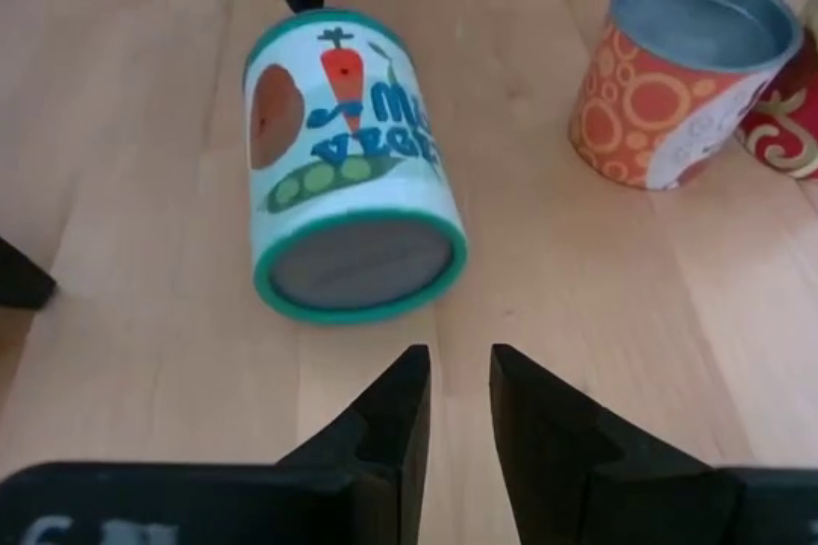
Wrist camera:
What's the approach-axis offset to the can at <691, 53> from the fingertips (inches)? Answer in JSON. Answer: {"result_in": 3.4}
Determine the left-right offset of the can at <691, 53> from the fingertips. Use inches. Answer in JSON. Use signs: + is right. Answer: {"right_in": 3.4}
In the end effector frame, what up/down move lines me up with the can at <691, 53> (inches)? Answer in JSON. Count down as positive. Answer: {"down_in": -2.8}
